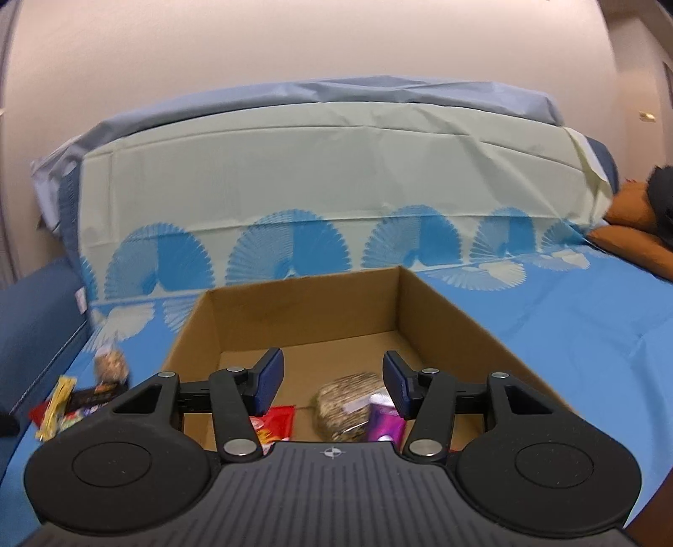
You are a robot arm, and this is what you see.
**Camera distance of pixel (x=295, y=173)? Measure in metres. Just the number.**
0.657

**Compute the depth of the brown seeded snack at (x=347, y=400) in camera coordinates. Measure in metres. Just the number.**
0.295

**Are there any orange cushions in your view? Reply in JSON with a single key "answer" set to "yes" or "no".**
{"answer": "yes"}

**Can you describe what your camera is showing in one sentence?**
An open cardboard box holding a few packaged items sits on a sofa-like seat draped with blue and cream shell-patterned fabric, with more small packets to its left and a black gripper in the foreground.

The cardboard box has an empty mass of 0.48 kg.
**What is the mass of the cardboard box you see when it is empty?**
The cardboard box has an empty mass of 0.48 kg.

**How much greater is the camera distance to the brown cardboard box at (x=303, y=311) than to the red packet at (x=274, y=423)? Measure in metres. Just the number.**
0.146

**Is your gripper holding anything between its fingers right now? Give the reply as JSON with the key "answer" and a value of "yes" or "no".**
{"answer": "no"}

